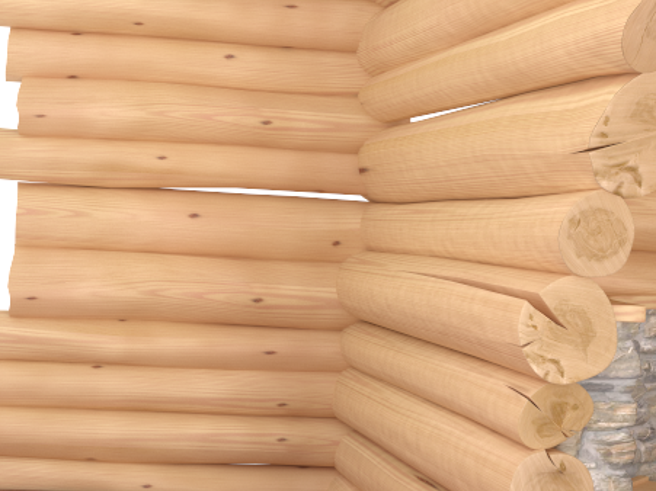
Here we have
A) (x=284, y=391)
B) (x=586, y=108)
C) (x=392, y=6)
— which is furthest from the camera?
(x=284, y=391)

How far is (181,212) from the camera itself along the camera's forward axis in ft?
27.2

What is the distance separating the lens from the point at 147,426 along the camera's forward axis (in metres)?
8.24

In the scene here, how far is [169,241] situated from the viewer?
8.28 metres

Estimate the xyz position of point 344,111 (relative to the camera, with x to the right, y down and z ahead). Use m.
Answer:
(0.10, -0.87, 8.44)

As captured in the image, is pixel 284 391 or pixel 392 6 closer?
pixel 392 6

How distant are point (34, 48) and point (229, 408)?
2.64 m

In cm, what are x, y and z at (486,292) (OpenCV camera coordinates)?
(70, 21, 590)

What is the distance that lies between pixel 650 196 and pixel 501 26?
1361mm

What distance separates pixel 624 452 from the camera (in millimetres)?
5683

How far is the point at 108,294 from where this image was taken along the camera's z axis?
808 cm

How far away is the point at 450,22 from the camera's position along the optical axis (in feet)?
22.1

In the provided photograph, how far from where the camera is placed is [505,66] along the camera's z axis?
599 cm

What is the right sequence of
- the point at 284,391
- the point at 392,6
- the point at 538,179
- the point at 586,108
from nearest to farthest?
the point at 586,108 < the point at 538,179 < the point at 392,6 < the point at 284,391

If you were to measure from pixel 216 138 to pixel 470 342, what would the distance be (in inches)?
111

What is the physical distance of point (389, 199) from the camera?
8.31 m

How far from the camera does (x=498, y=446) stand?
228 inches

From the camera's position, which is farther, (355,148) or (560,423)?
(355,148)

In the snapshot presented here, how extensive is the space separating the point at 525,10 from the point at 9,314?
3869 mm

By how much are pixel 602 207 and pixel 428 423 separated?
1.80 meters

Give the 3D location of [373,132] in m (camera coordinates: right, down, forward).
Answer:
(0.29, -0.73, 8.46)

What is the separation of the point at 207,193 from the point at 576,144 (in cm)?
358
